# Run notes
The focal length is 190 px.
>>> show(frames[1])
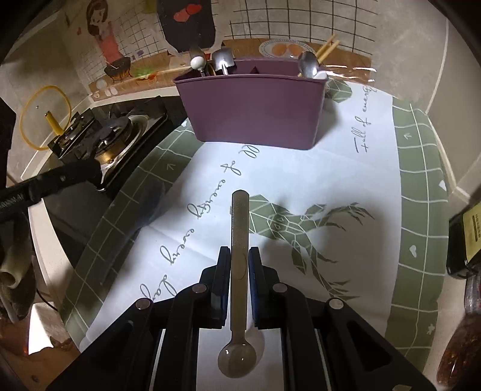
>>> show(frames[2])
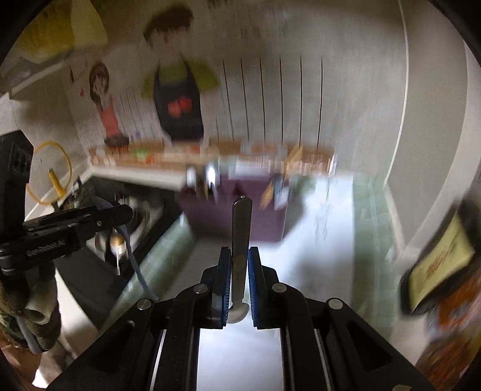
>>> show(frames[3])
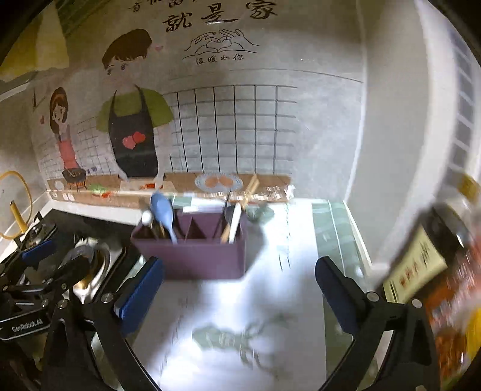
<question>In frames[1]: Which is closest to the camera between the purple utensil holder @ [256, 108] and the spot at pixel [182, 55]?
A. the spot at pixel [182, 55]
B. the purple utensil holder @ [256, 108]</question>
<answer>B</answer>
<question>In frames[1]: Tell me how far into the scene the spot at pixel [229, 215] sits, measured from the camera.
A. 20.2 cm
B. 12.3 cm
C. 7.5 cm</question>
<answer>A</answer>
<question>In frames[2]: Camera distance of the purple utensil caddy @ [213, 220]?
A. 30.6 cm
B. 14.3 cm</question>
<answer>A</answer>
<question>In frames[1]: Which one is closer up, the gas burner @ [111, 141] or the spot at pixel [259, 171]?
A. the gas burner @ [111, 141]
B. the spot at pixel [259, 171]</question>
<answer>B</answer>
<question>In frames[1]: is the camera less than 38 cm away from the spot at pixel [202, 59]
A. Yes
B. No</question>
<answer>A</answer>
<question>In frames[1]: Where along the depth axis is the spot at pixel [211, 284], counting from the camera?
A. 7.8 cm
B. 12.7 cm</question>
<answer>A</answer>
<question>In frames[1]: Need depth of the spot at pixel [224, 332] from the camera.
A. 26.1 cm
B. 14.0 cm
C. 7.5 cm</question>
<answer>B</answer>
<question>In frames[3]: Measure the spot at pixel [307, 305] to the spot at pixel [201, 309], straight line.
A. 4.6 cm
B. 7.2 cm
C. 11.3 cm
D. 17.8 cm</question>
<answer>D</answer>
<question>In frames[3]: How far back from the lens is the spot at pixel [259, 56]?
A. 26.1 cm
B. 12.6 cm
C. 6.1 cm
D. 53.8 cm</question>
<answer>A</answer>
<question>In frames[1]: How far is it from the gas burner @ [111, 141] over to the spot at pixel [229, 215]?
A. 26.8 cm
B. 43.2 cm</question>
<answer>A</answer>
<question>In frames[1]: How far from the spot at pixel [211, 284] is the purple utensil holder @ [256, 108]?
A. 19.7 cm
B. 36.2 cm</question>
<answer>A</answer>
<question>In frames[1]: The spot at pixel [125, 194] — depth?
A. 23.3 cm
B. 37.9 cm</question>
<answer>A</answer>
